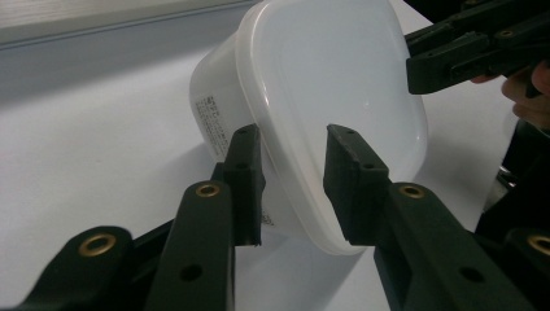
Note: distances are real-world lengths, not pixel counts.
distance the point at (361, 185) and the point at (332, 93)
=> It's about 0.077 meters.
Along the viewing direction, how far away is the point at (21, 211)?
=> The point at (21, 211) sits about 0.132 meters away.
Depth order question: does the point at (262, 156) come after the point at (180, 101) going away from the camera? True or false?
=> false
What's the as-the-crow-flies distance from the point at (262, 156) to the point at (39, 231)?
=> Best guess: 0.112 meters.
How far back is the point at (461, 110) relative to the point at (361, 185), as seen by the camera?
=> 0.264 meters, approximately.
